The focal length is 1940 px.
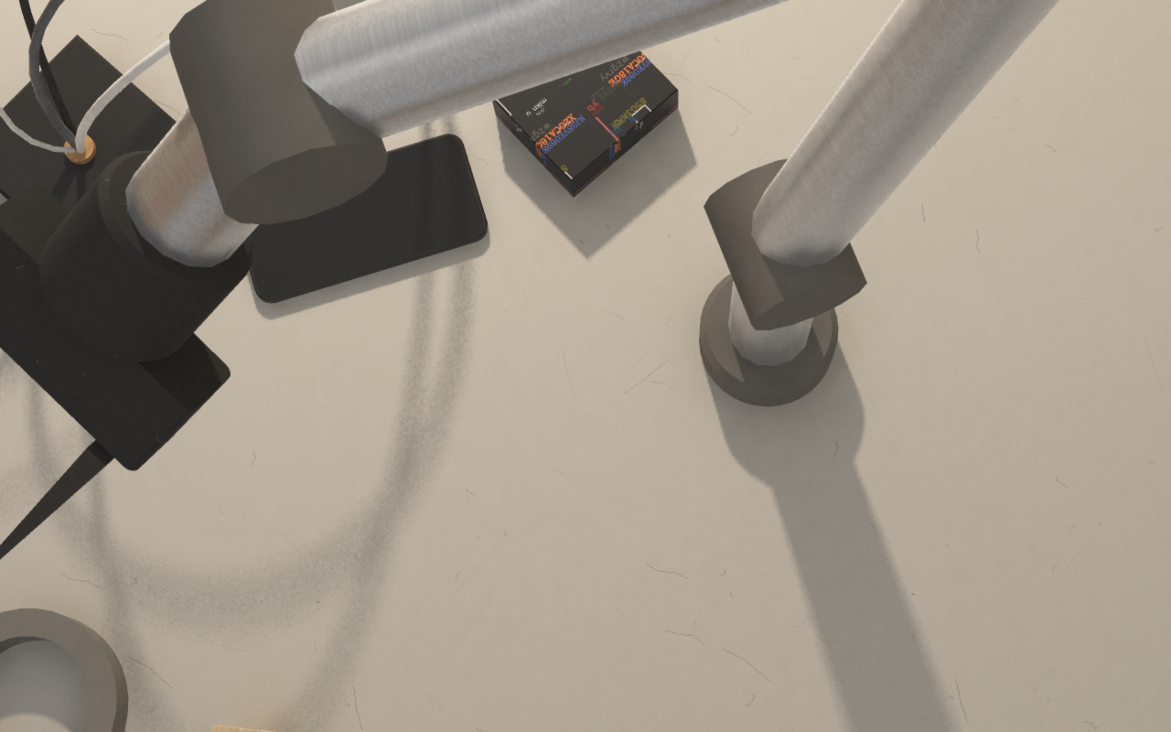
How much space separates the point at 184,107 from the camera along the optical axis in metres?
1.194

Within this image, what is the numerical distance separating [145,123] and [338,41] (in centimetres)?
53.7

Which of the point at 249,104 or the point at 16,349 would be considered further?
the point at 16,349

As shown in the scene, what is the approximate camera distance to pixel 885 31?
763 millimetres

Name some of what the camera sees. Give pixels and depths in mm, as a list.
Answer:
- phone (375,224): 1162 mm

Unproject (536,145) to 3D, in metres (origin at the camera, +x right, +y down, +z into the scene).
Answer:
(-0.029, -0.131, 1.147)

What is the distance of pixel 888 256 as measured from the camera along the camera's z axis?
1152 mm

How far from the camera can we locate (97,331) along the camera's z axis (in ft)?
2.399

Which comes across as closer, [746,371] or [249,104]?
[249,104]

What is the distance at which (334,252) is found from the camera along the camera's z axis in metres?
1.159

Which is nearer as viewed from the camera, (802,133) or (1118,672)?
(1118,672)

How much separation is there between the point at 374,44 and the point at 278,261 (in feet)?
1.696

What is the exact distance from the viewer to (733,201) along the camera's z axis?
3.076 feet

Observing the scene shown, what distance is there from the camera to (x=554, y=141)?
1.146m

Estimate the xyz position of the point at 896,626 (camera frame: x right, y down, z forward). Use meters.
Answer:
(0.176, 0.147, 1.100)

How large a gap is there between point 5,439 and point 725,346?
0.429 meters

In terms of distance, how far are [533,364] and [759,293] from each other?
24.5 centimetres

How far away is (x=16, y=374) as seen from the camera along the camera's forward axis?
3.797 ft
